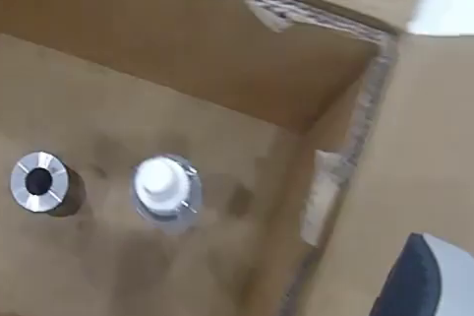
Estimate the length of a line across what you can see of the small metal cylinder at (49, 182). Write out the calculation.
Physical span ≈ 3.8 cm
Edge pixels: (30, 212), (63, 162)
Span in pixels = √((63 - 30)² + (212 - 162)²) = 60 px
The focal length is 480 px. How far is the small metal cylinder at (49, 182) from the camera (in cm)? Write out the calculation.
Distance = focal length · physical span / span in pixels = 480 · 3.8 / 60 = 30.4 cm
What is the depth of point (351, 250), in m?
0.189
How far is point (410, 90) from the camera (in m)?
0.191
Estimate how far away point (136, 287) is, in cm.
35.6
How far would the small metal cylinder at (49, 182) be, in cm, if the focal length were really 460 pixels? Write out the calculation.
Distance = focal length · physical span / span in pixels = 460 · 3.8 / 60 = 29.1 cm
